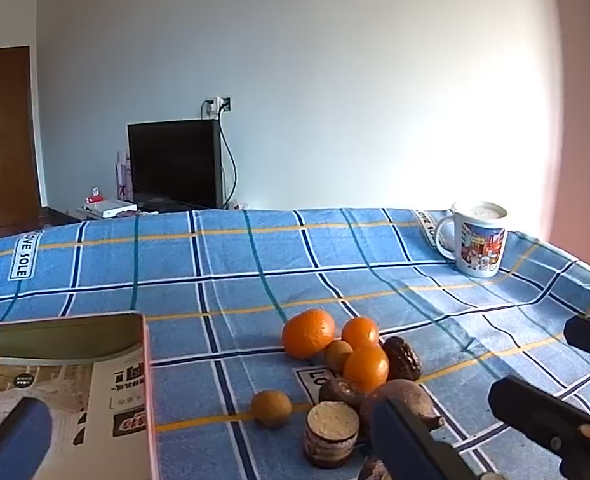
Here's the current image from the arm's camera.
Question: How far back from the lens is the pink tin near [69, 426]? (Unit: feet)
Answer: 0.7 ft

Question: How far back from the lens is the spot at pixel [202, 176]? (Unit: feet)
Answer: 5.8 ft

Question: How far back from the lens is the spot at pixel [71, 123]? (Unit: feet)
Answer: 9.9 ft

Question: How far back from the lens is the spot at pixel [14, 93]? (Unit: feet)
Answer: 10.7 ft

Question: How far back from the lens is the spot at pixel [54, 131]? (Unit: feet)
Answer: 10.8 ft

Question: How far back from the lens is the spot at pixel [209, 4]? (Unit: feet)
Answer: 5.6 ft

